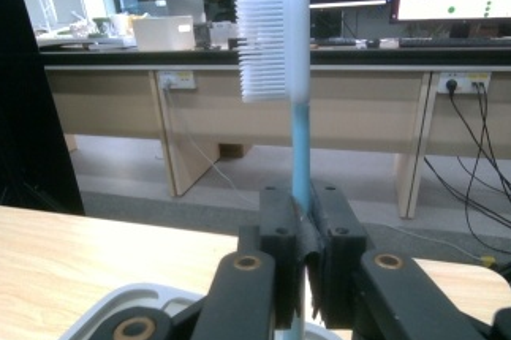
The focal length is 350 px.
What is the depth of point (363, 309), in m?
0.072
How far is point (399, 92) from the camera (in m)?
1.325
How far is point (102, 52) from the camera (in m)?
1.128
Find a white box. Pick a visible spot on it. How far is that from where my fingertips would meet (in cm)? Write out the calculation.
Where the fingertips would meet: pixel (292, 203), depth ≈ 11.2 cm
White box: pixel (163, 34), depth ≈ 146.5 cm
Ahead = object depth - fingertip depth = 146.5 - 11.2 = 135.3 cm
Right of the fingertips ≈ -44.4 cm
Down from the fingertips ≈ -64.6 cm
Total distance = √(ahead² + right² + down²) = √(135.3² + (-44.4)² + (-64.6)²) = 156.4 cm
